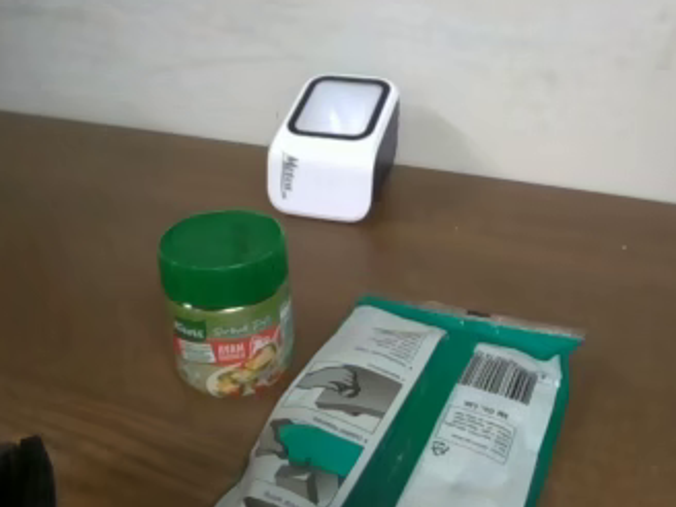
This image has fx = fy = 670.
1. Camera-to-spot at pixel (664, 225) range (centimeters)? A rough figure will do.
The depth is 54 cm.
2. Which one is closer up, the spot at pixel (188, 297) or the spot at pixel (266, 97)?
The spot at pixel (188, 297) sits closer.
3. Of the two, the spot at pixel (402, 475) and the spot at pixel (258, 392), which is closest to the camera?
It's the spot at pixel (402, 475).
